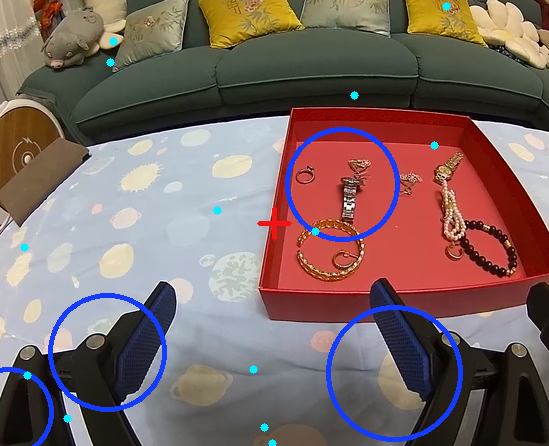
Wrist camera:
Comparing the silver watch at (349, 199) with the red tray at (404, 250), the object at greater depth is the silver watch.
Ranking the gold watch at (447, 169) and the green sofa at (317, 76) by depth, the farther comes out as the green sofa.
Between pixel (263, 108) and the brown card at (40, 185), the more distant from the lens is pixel (263, 108).
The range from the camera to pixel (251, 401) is 5.9in.
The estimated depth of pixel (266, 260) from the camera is 6.6in.
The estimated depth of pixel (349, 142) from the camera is 12.9in.
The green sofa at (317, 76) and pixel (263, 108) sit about 8.6in from each other.
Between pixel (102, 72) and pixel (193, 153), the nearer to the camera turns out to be pixel (193, 153).
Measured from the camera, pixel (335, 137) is 12.9in away.
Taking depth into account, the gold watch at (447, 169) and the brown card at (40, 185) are 25.1in apart.
